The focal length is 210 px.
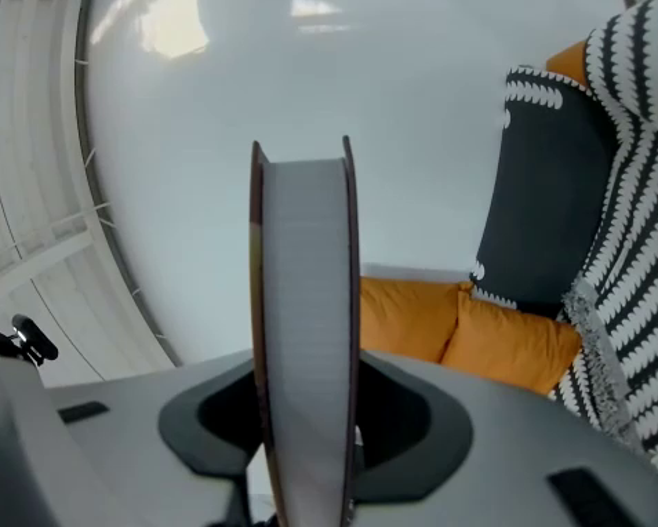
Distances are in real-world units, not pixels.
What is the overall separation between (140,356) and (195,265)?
1.371 metres

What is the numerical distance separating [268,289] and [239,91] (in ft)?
1.994

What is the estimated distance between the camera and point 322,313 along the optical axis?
0.088 metres

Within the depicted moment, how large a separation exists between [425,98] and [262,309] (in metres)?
0.502

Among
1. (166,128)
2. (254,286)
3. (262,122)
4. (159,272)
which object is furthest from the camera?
(159,272)

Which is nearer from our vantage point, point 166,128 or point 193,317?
point 166,128

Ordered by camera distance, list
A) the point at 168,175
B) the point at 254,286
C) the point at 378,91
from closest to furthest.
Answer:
the point at 254,286 → the point at 378,91 → the point at 168,175

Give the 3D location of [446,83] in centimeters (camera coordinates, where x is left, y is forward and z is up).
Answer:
(-25.1, 31.4, 36.6)

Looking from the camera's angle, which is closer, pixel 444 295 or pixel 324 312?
pixel 324 312

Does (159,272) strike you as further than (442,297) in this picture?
Yes

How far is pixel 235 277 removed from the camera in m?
0.772

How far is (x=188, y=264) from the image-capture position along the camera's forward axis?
0.830 meters

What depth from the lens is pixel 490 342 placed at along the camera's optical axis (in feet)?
1.336

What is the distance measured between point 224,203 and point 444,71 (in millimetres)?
694

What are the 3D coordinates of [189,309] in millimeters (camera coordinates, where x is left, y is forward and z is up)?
(784, 1036, -275)

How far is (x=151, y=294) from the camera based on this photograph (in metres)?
1.158

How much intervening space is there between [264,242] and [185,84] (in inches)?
29.94

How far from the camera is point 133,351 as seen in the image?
1249mm

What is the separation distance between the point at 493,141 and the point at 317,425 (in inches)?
21.95

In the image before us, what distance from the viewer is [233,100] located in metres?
0.434

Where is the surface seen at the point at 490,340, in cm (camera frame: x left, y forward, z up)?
(-37.0, 40.7, -18.0)

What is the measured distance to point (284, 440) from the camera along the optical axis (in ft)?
0.286

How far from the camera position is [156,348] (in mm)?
1378
